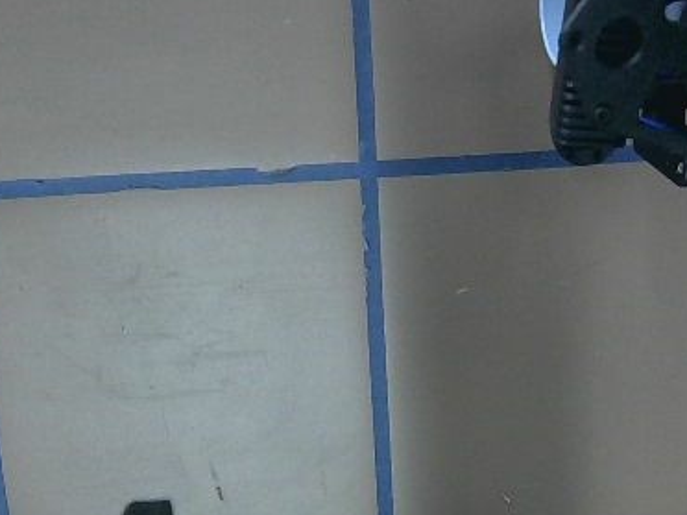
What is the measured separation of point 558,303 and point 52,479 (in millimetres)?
325

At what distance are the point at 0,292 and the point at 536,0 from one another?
0.349m

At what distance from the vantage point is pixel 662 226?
49.4 centimetres

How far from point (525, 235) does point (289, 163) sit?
142mm

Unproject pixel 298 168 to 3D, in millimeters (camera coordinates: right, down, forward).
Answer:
(-26, -50, 497)

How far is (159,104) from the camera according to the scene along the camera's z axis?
1.621 ft

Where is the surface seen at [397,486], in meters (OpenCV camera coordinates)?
(0.033, 0.141, 0.523)

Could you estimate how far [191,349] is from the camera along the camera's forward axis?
0.515m

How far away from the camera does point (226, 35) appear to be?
487 millimetres

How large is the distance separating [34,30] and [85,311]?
16.0cm

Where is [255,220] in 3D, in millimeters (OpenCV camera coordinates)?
(-50, -21, 502)

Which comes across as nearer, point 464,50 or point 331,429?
point 464,50

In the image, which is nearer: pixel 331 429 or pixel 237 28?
pixel 237 28

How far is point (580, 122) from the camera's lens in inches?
11.70

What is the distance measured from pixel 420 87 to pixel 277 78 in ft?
0.261

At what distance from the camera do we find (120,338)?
1.692 feet

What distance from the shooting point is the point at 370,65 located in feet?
1.596

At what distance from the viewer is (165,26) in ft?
1.600

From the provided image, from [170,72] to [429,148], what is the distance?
150 mm

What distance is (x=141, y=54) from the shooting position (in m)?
0.490
